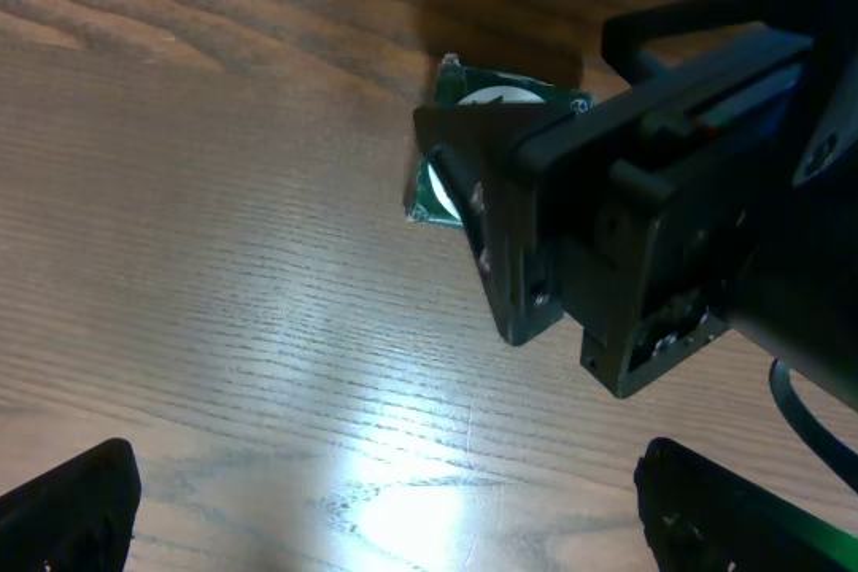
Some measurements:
- the teal foil packet @ (467, 86) left or right of hand: right
- gripper advance to level with the teal foil packet @ (467, 86): 137 mm
